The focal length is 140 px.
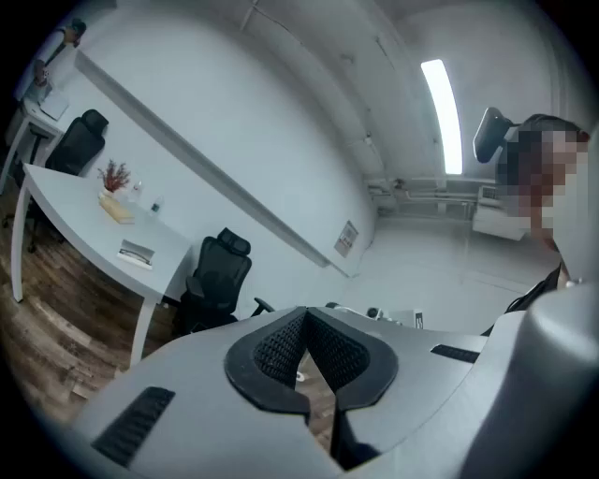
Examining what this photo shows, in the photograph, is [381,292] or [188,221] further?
[381,292]

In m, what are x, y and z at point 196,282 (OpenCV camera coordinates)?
(-0.621, 0.254, 0.687)

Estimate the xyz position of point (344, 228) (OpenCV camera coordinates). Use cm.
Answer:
(69.5, -16.3, 229.0)

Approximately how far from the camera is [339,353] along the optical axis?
0.220 feet

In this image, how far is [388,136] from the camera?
1510 millimetres

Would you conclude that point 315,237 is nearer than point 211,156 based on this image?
No

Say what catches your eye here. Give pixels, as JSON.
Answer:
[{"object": "case", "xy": [137, 253]}]

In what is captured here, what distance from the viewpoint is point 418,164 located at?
5.140ft

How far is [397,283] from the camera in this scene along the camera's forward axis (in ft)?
6.65

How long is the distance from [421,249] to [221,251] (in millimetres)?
2920

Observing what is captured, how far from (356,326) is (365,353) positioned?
0.03 m

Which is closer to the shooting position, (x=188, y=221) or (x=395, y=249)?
(x=188, y=221)

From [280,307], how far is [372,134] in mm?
2782

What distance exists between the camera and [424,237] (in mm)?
2089

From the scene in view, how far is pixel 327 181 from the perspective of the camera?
1.89 metres

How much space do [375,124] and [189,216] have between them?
2.49m

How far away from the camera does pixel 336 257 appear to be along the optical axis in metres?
2.27

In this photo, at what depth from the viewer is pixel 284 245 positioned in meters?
1.83
